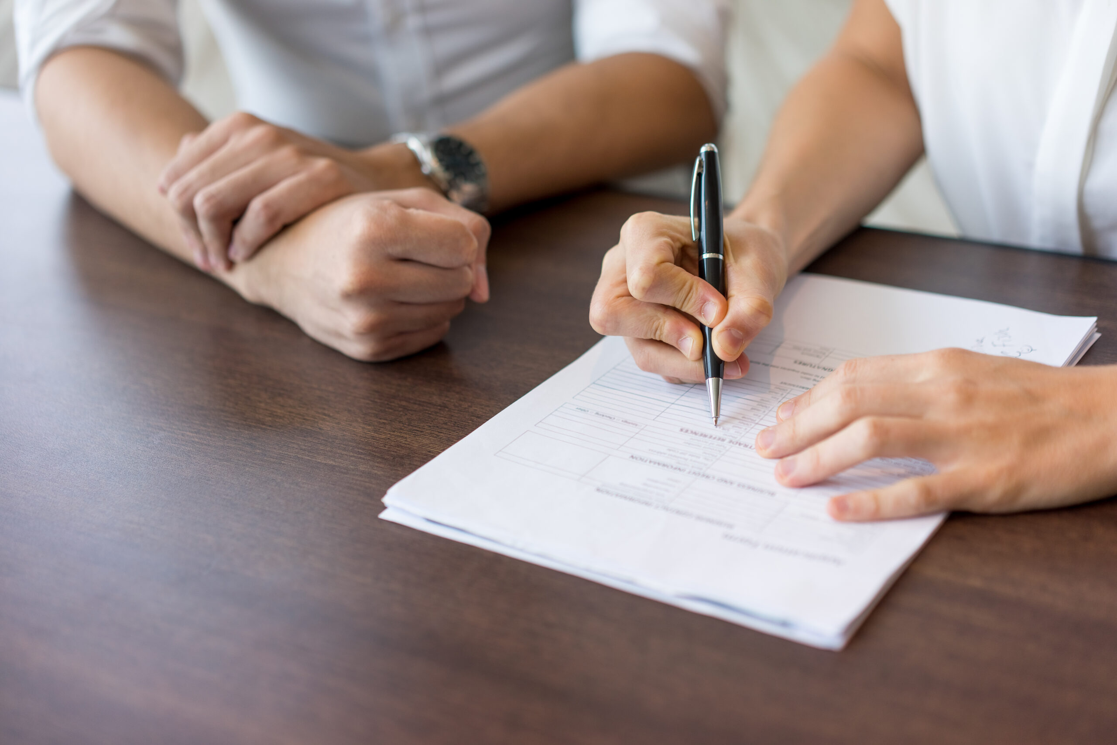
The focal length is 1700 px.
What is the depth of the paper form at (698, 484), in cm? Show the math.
Endpoints: (383, 514), (1095, 318)
Real size ≈ 33.7 cm
Size in pixels = sqrt((1095 - 383)^2 + (514 - 318)^2) = 738 px
Depth = focal length * real size / size in pixels = 1700 * 33.7 / 738 = 77.6 cm
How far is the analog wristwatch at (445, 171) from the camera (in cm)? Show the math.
Endpoints: (403, 132), (483, 214)
Real size ≈ 6.4 cm
Size in pixels = sqrt((483 - 403)^2 + (214 - 132)^2) = 115 px
Depth = focal length * real size / size in pixels = 1700 * 6.4 / 115 = 94.6 cm
